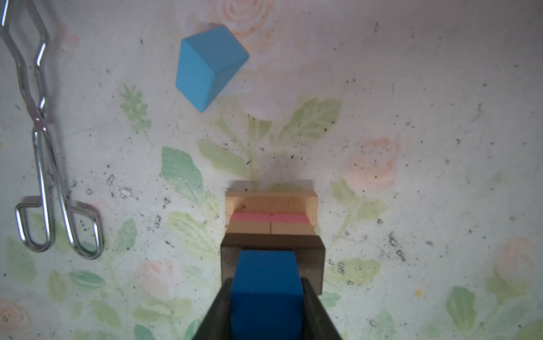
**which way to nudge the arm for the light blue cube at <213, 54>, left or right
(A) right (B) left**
(B)

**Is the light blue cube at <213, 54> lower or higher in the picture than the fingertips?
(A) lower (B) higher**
(B)

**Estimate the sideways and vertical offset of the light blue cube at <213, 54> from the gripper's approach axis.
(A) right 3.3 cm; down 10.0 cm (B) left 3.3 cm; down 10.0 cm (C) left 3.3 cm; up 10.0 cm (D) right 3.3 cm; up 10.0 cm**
(C)

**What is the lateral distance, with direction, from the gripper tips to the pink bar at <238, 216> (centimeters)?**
Left 2.0 cm.

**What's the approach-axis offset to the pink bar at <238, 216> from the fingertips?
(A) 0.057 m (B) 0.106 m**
(A)

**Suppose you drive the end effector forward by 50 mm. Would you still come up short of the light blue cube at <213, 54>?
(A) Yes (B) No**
(A)

